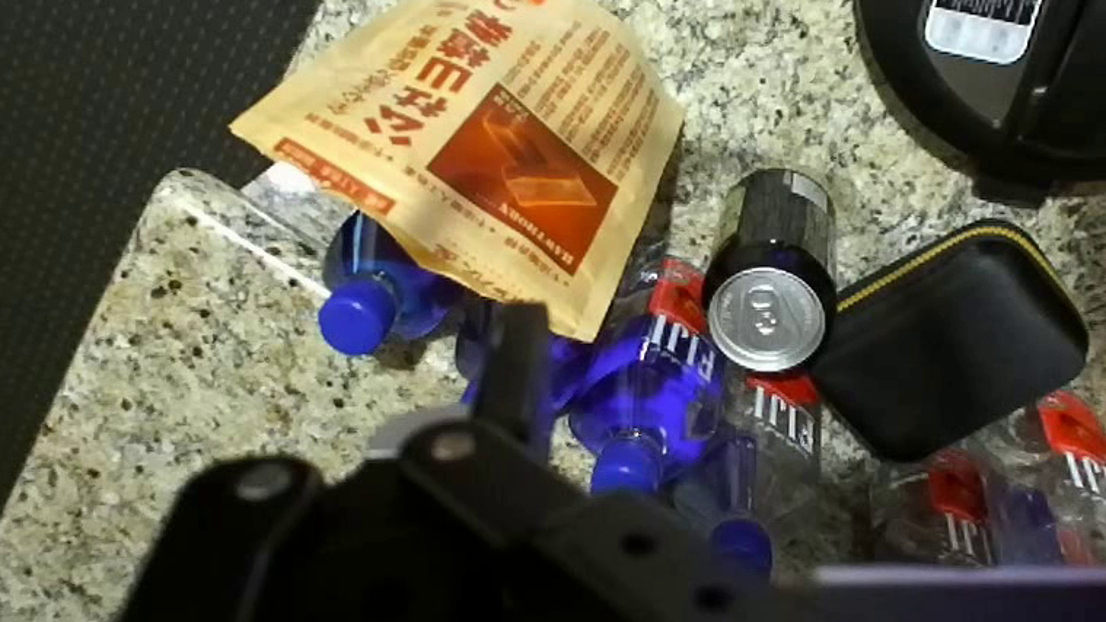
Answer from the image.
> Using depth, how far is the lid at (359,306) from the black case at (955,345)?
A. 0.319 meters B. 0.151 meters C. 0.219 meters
A
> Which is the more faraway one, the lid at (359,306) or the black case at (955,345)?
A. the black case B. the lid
A
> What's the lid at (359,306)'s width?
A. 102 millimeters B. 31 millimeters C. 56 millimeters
B
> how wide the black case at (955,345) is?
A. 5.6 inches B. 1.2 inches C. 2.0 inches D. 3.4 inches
A
